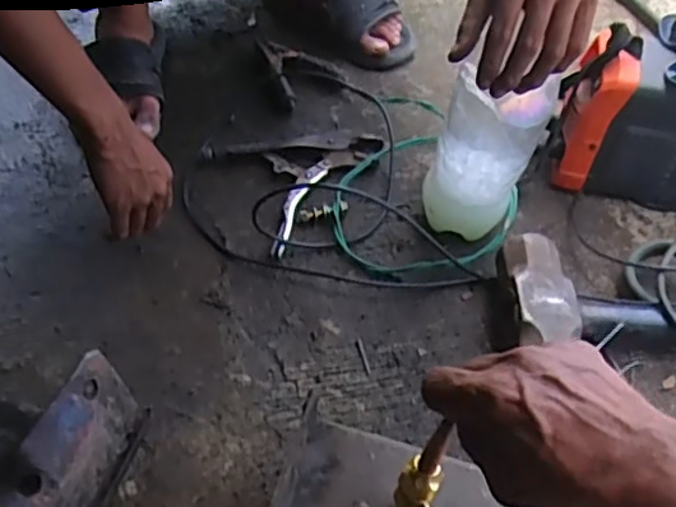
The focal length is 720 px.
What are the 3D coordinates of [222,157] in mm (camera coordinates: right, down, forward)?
(-133, -111, 830)

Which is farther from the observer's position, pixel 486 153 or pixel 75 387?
pixel 486 153

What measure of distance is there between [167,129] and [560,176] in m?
0.461

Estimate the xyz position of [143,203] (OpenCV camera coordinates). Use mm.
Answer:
(-184, -48, 682)

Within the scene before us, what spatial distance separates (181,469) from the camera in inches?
24.24

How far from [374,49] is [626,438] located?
0.691 meters

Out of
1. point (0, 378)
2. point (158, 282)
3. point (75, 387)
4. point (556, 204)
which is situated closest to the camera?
point (75, 387)

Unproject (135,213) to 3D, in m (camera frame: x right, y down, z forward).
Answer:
(-0.194, -0.039, 0.693)

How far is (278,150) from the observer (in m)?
0.833

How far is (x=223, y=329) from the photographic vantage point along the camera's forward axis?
0.700 metres

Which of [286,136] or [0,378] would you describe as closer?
[0,378]

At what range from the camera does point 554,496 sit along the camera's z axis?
0.359m

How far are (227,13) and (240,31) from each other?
0.044 meters

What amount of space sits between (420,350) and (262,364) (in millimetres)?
152

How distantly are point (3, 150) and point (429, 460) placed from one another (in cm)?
63.5

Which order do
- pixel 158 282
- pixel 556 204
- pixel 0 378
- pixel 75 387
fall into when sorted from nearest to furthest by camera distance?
pixel 75 387 < pixel 0 378 < pixel 158 282 < pixel 556 204

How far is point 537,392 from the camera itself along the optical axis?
364 mm

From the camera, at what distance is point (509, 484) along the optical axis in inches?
14.87

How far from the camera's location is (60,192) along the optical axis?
2.623 feet

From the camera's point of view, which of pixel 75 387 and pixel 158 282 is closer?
pixel 75 387

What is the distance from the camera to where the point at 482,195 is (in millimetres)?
701

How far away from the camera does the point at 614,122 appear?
0.749 m

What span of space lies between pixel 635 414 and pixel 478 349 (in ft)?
1.112
